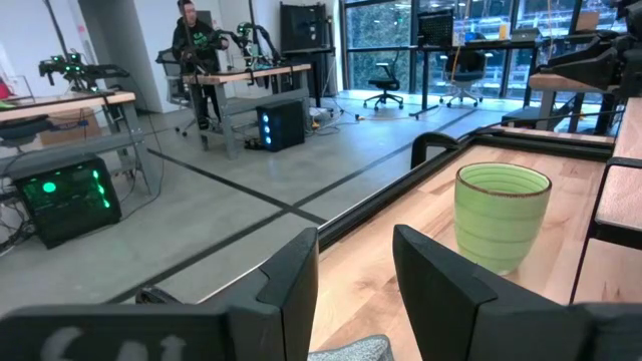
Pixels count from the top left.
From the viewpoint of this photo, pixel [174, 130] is 16.2 ft away.
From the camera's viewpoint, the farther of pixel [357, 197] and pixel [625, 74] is pixel [357, 197].
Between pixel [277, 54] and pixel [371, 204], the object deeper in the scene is pixel [277, 54].
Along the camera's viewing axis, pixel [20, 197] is 6.5 ft out.
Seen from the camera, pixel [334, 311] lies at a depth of 1.1 ft.
